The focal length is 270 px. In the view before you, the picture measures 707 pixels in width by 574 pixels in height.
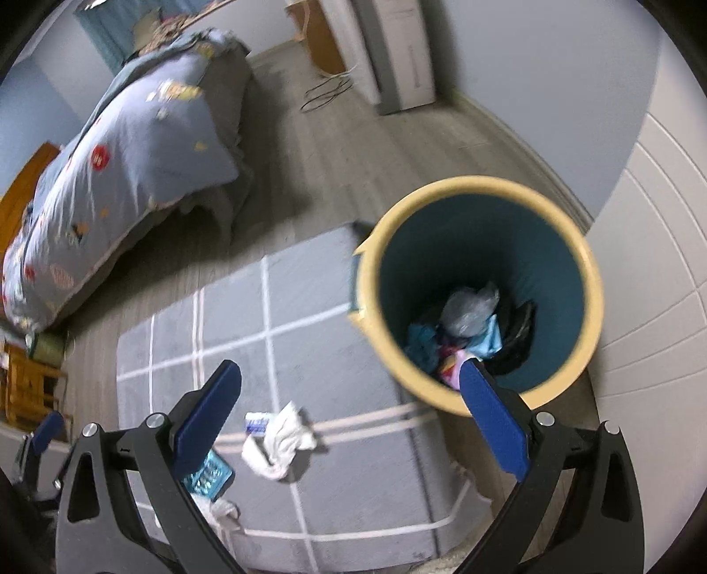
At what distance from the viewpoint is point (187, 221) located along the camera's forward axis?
867 mm

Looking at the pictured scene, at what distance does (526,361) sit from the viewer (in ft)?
1.03

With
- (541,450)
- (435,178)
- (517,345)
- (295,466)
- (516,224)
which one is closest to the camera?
(541,450)

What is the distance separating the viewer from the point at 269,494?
0.744 ft

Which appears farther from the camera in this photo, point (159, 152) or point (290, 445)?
point (159, 152)

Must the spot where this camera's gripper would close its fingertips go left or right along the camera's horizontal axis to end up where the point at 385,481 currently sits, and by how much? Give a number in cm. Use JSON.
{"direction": "right", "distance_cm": 3.2}

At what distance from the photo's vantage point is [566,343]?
0.698ft

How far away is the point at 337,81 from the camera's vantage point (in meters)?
1.07

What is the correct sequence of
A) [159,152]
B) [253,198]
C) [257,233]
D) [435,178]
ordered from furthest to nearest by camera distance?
[253,198]
[257,233]
[435,178]
[159,152]

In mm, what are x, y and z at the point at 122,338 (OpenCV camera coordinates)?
(-452, 98, 397)

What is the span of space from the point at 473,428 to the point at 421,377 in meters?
0.29

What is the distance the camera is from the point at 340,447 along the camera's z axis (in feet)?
0.77

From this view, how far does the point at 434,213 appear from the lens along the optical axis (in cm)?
30.7

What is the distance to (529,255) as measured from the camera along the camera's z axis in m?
0.31

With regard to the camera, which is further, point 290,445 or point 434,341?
point 434,341

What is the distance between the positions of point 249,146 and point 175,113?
0.58 m

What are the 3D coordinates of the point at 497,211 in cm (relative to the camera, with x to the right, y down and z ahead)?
(18.4, -9.7, 29.3)

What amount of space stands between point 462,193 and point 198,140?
1.889ft

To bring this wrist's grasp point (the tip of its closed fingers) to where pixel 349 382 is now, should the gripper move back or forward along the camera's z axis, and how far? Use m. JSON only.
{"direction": "forward", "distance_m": 0.129}

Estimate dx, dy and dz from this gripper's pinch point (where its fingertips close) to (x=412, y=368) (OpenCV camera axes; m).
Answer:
(0.052, 0.030, 0.088)

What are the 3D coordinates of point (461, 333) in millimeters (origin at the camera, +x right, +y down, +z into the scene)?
(162, 63, 370)

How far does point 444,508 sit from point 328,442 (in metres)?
0.13

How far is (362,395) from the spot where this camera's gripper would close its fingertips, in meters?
0.14

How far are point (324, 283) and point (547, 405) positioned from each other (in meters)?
0.44

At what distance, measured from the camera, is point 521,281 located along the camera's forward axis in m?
0.35

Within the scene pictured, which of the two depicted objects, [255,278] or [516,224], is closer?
[516,224]

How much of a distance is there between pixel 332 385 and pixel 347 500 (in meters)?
0.12
